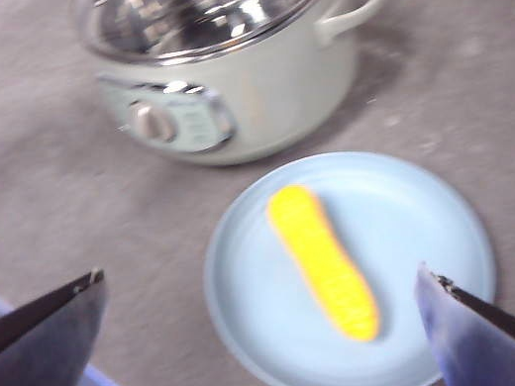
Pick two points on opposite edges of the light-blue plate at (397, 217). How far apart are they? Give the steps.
Actual span ≈ 20.0 cm
Edge pixels: (271, 385), (419, 167)
Apparent span = √((419 − 271)² + (385 − 167)²) = 263 px
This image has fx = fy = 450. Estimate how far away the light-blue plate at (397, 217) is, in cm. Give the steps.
Distance from the camera = focal length × actual span / apparent span = 450 × 20.0 / 263 = 34.2 cm
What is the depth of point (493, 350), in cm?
7.7
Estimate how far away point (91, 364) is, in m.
0.34
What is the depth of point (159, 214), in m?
0.42
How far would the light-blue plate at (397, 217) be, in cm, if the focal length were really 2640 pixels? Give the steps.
Distance from the camera = focal length × actual span / apparent span = 2640 × 20.0 / 263 = 200.8 cm
